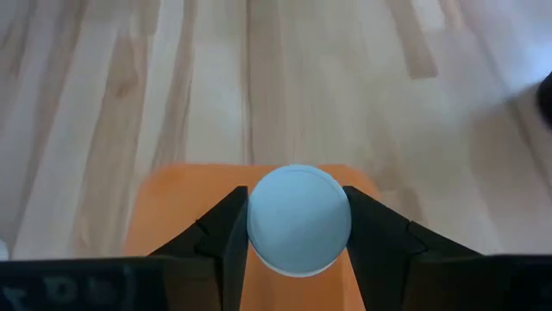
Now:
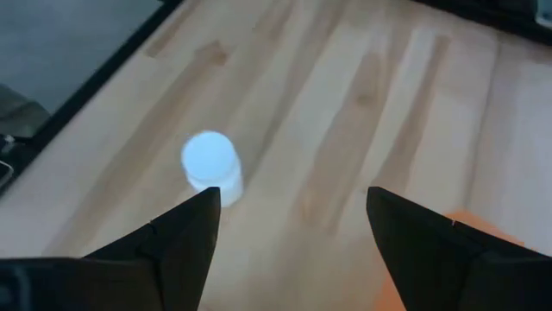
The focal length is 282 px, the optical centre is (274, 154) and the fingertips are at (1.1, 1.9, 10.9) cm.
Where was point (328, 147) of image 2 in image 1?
[97, 156]
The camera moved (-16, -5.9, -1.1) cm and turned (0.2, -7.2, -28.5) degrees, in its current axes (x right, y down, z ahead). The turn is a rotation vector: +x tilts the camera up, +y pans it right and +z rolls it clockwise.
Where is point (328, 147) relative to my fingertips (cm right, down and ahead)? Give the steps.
Same point in image 1: (97, 156)
Lens distortion: small
Without the rotation = (97, 156) rotated by (-0.2, 7.2, 28.5) degrees = (160, 86)
Parallax in x = 160 − 328 = -168 px
Pixels from centre = 160 − 274 = -114 px
Depth = (focal length × move right − pixels from centre × move ahead) / parallax = (282 × (-16) − (-114) × (-1.1)) / (-168) = (-4512 − 125.4) / (-168) = -4637.4 / (-168) = 27.6 cm
Right of the camera = (x − centre x) × depth / focal length = (328 − 274) × 27.6 / 282 = 5.3 cm
Down from the camera = (y − centre y) × depth / focal length = (147 − 154) × 27.6 / 282 = -0.7 cm
Offset = (right, down, depth) − fingertips = (5.3, -0.7, 27.6) − (1.1, 1.9, 10.9) = (4.2, -2.6, 16.7) cm
Between the fingers? no
